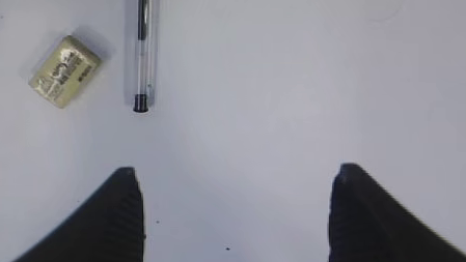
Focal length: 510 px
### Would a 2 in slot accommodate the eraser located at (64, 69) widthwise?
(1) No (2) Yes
2

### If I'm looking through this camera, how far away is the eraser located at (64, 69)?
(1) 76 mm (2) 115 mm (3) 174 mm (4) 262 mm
4

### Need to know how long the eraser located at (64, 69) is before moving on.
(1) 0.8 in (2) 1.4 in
2

